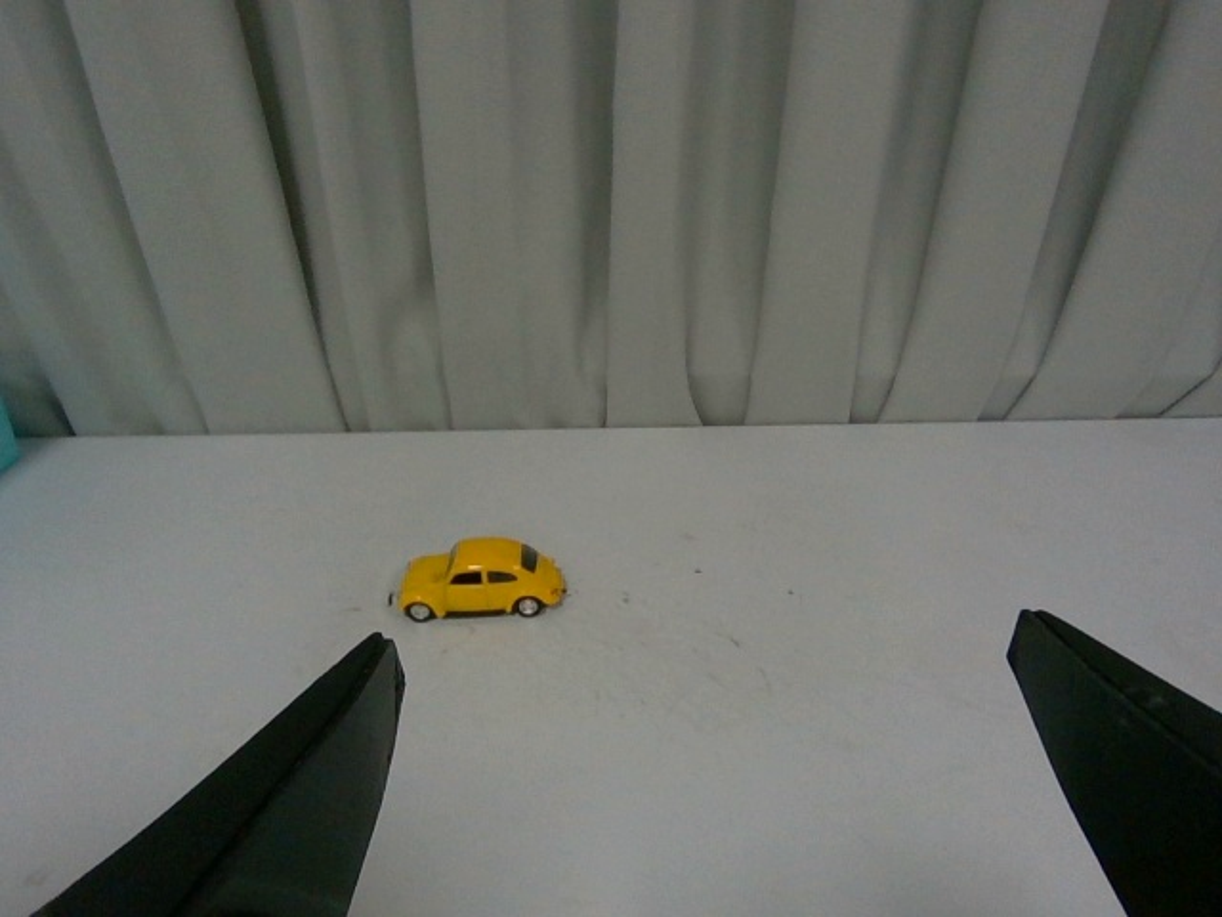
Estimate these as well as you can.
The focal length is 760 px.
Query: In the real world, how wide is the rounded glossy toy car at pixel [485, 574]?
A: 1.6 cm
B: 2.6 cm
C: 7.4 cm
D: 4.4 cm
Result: D: 4.4 cm
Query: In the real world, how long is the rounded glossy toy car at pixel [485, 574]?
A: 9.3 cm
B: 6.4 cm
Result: A: 9.3 cm
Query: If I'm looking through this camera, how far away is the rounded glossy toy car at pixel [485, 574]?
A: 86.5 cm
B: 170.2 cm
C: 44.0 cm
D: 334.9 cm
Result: C: 44.0 cm
